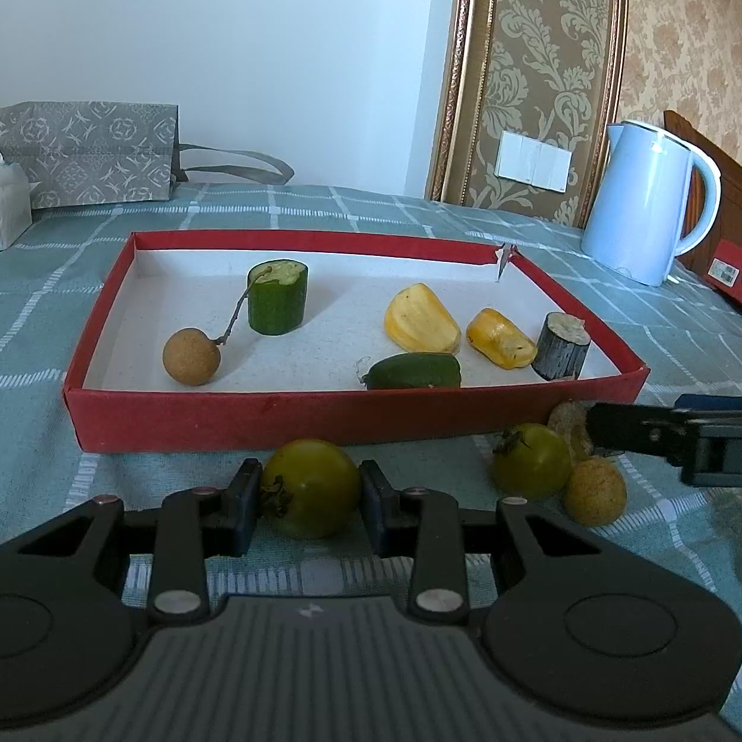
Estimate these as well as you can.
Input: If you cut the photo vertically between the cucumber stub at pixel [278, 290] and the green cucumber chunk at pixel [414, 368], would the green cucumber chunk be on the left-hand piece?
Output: no
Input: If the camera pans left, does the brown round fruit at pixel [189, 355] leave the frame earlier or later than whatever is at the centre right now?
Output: later
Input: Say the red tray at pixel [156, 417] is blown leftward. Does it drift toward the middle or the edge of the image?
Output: the edge
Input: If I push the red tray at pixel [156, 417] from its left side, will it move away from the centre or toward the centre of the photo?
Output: toward the centre
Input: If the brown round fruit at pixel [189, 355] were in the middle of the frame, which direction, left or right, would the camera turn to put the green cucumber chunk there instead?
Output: right
